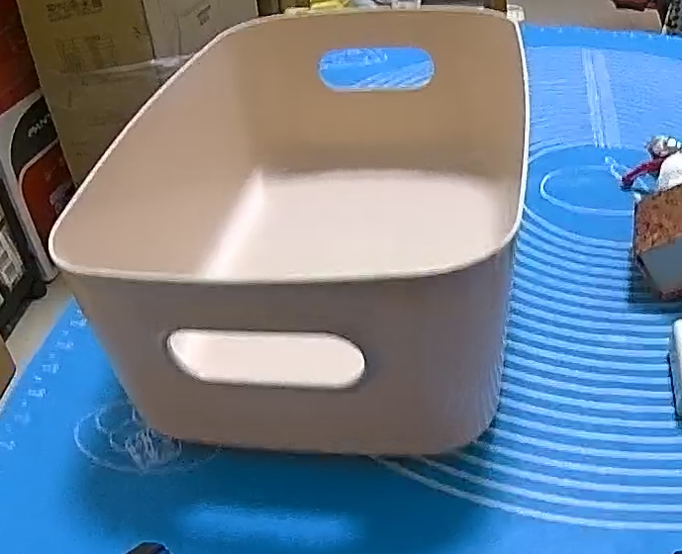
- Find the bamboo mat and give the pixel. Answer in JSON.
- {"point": null}
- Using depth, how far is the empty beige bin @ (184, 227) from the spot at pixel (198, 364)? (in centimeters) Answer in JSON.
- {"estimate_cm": 9.8}
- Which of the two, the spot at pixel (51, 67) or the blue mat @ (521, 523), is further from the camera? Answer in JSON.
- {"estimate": "spot at pixel (51, 67)"}
